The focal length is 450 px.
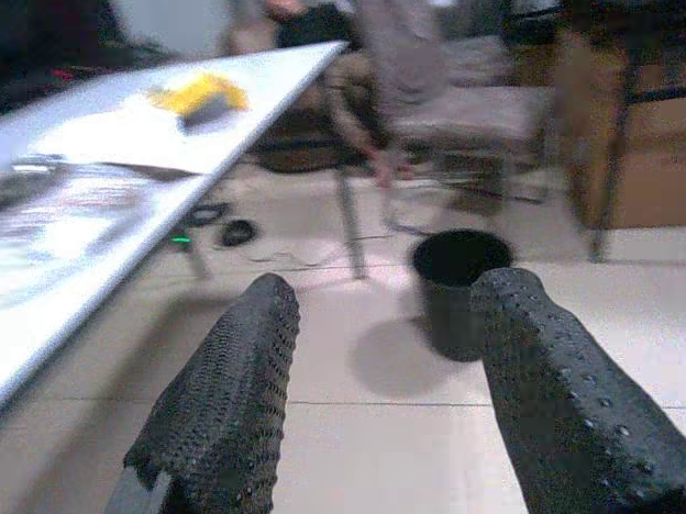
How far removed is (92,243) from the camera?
0.406 m

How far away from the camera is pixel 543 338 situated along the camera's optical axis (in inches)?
2.73

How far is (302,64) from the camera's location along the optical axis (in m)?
0.920

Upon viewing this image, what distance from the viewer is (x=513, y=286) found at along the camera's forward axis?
0.088 meters

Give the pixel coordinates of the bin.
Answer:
[460,290]

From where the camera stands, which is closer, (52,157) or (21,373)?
(21,373)

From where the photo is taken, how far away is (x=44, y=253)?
1.240 feet

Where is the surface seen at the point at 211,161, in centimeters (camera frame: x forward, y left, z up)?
(55.0, 16.0, 11.5)

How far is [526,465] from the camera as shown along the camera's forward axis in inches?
2.94

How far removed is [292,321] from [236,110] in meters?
0.686

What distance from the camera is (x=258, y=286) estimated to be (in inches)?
3.66

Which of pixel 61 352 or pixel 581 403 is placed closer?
pixel 581 403

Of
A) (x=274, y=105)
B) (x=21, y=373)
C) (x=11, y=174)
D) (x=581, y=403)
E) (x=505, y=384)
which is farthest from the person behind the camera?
(x=274, y=105)

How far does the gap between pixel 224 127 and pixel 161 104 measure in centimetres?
9.6

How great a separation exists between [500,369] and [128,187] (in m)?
0.445

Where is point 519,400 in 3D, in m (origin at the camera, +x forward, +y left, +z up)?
(0.077, -0.030, -0.025)

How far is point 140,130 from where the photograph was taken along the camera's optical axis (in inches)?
21.43

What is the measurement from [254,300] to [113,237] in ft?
1.287
